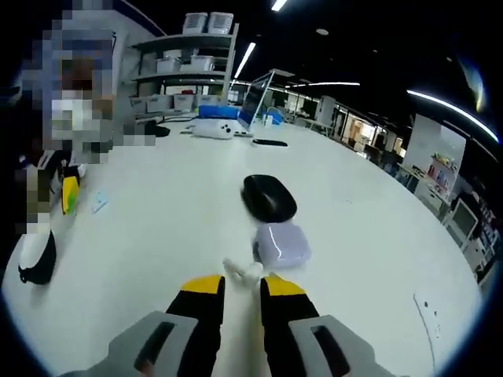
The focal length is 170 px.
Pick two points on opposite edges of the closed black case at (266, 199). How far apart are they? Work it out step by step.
Physical span ≈ 5.8 cm
Edge pixels: (249, 212), (284, 186)
Span in the image = √((284 - 249)² + (212 - 186)²) = 44 px
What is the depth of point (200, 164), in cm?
30.6
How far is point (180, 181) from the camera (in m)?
0.24
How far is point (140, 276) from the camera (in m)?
0.11
